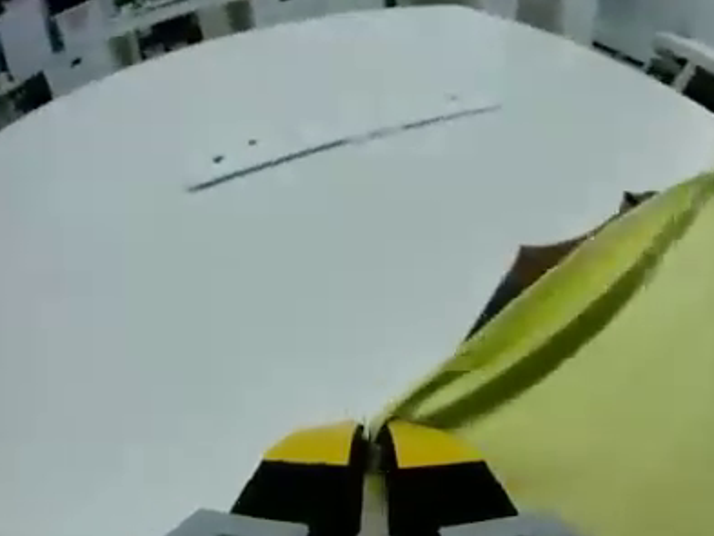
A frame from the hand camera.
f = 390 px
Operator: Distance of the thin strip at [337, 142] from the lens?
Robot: Around 29.8 cm
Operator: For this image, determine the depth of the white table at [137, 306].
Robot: Around 19.1 cm
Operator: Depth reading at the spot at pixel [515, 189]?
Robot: Around 24.1 cm
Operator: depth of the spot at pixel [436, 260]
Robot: Around 20.0 cm
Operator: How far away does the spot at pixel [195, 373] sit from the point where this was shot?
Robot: Around 16.2 cm
